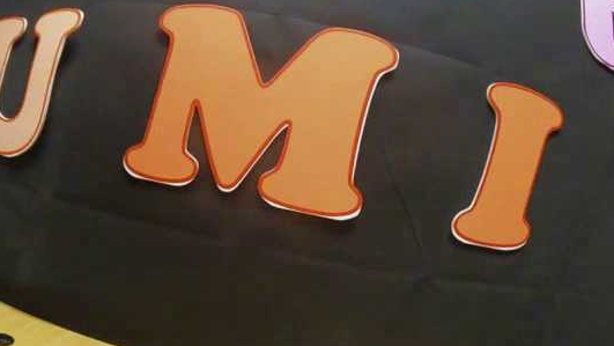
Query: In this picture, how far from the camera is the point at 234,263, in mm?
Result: Measured from the camera, the point at 234,263 is 564 mm away.
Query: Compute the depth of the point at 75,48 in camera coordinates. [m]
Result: The point at 75,48 has a depth from the camera of 0.534 m.
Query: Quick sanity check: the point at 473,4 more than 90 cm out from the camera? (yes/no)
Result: No
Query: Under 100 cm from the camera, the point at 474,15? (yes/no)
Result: Yes
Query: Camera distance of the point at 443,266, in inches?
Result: The range from the camera to the point at 443,266 is 22.5 in.
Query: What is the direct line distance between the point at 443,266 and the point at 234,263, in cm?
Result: Straight-line distance, the point at 443,266 to the point at 234,263: 34.4 cm.
